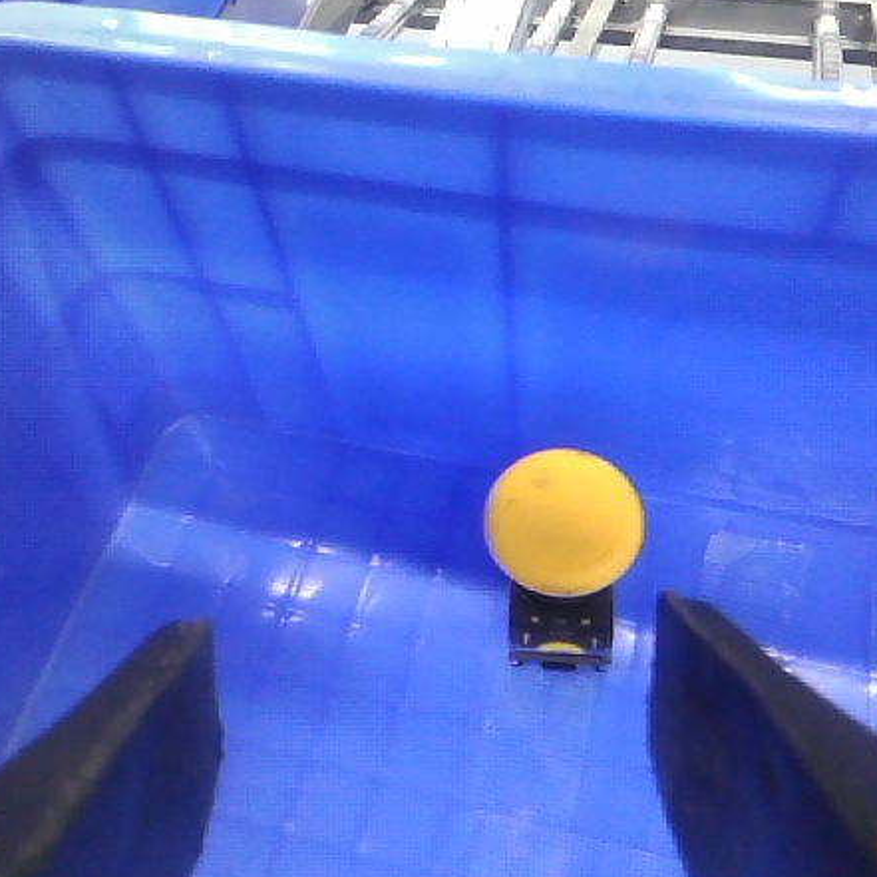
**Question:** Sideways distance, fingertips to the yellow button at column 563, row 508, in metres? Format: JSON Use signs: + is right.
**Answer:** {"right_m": 0.033}

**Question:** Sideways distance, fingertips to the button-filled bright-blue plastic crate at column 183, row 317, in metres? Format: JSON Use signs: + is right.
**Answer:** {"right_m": -0.076}

